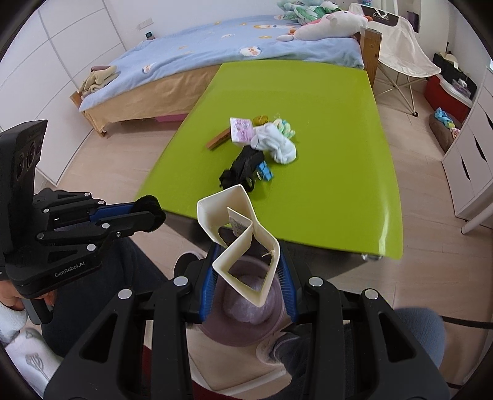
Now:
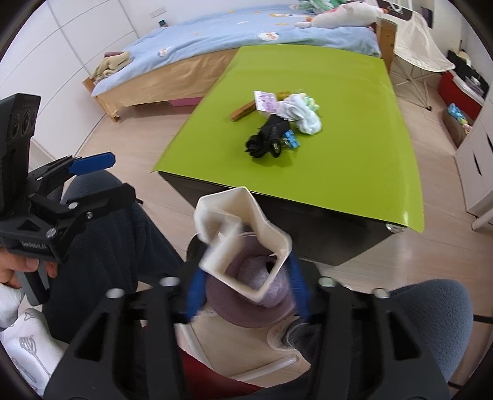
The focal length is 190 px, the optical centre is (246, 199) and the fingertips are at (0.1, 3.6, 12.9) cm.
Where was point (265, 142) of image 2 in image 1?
[237, 177]
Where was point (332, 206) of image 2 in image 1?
[307, 240]
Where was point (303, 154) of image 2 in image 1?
[277, 186]
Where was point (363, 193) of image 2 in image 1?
[339, 224]
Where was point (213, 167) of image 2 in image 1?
[189, 200]
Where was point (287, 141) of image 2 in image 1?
[261, 174]
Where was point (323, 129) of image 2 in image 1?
[299, 157]
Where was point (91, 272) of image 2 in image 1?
[84, 300]
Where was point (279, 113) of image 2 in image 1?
[253, 143]
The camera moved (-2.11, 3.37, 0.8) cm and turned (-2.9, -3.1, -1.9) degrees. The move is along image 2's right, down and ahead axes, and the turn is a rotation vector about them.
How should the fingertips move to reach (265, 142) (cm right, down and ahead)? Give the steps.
In image 1: (237, 177)
Lens distortion: too large to triangulate
Estimated depth ~ 23.4 cm
Right of the camera ~ 2.4 cm
Down from the camera ~ -7.3 cm
Offset = (right, down, depth) - fingertips = (2.4, -7.3, 23.4) - (0.1, 3.6, 12.9) = (2.3, -10.9, 10.5) cm
Would the fingertips close on that exact spot? no
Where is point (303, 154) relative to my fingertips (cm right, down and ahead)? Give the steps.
In image 1: (277, 186)
Lens distortion: too large to triangulate
Estimated depth ~ 26.0 cm
Right of the camera ~ 8.1 cm
Down from the camera ~ -6.5 cm
Offset = (right, down, depth) - fingertips = (8.1, -6.5, 26.0) - (0.1, 3.6, 12.9) = (8.0, -10.1, 13.1) cm
Would the fingertips close on that exact spot? no
